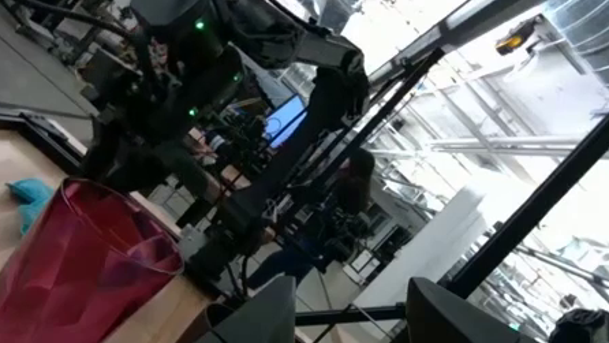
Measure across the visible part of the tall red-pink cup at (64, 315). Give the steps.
Actual span ~ 7.1 cm
Edges: (1, 271), (103, 342)
Span in the image = sqrt((103 - 1)**2 + (342 - 271)**2) = 124 px
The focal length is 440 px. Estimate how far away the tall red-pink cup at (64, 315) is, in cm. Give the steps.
Distance from the camera = focal length * actual span / span in the image = 440 * 7.1 / 124 = 25.2 cm
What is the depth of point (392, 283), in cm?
453.5
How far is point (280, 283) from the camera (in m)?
0.100
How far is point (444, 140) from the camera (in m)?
4.901
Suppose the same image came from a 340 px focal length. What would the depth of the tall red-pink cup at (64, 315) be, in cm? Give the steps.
Distance from the camera = focal length * actual span / span in the image = 340 * 7.1 / 124 = 19.5 cm
